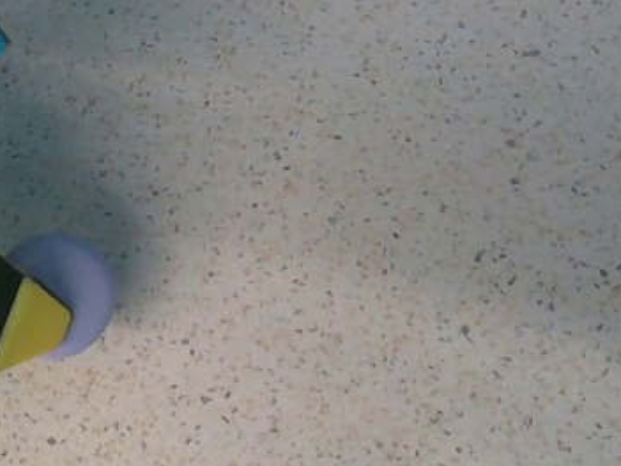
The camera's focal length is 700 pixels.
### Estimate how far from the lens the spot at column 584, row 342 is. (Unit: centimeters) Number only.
28.4

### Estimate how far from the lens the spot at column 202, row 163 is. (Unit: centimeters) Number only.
32.2

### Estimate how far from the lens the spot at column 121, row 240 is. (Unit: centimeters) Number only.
31.3

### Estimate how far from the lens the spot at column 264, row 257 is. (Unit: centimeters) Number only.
30.5

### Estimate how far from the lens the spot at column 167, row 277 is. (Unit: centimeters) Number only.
30.6

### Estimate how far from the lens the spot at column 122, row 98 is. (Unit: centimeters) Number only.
33.6

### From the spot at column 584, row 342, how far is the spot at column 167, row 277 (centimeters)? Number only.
17.4

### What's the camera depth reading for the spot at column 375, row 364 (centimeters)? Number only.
28.7

